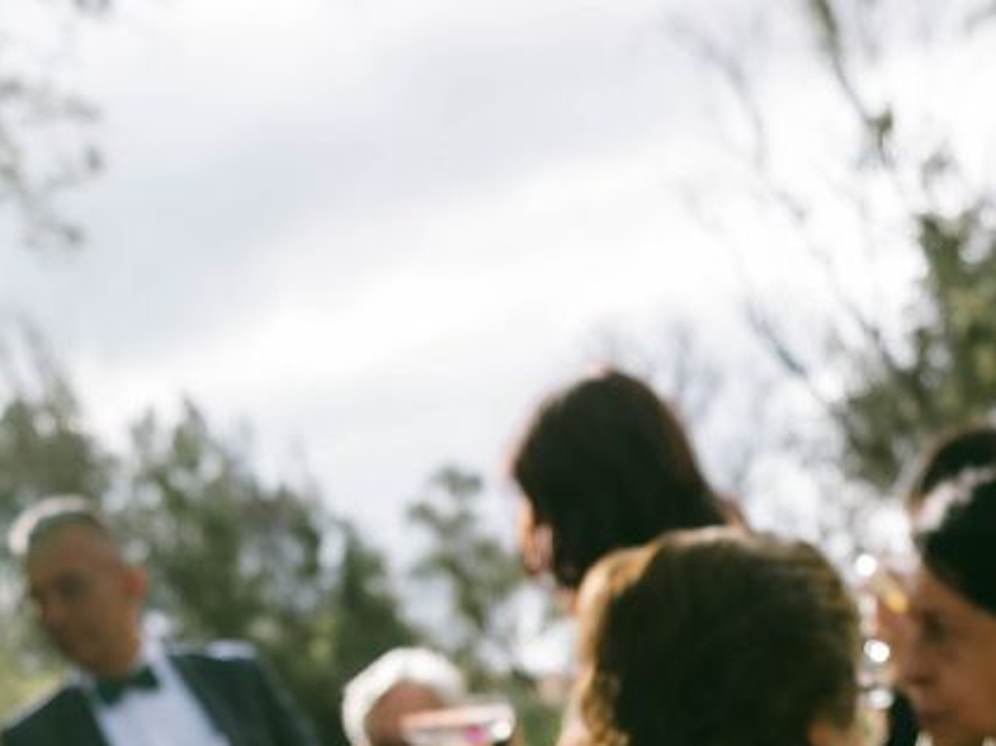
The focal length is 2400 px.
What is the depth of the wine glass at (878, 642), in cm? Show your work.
Opposite edges: (876, 557), (887, 711)
Real size ≈ 22.2 cm
Size in the image = √((887 - 876)² + (711 - 557)²) = 154 px
Depth = focal length · real size / size in the image = 2400 · 22.2 / 154 = 346.0 cm
